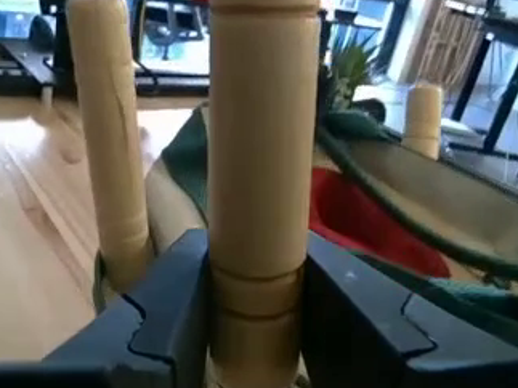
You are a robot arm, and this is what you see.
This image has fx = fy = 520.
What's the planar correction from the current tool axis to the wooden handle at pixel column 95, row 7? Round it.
Left: 4 cm, up: 5 cm.
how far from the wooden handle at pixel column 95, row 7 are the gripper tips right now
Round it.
7 cm.
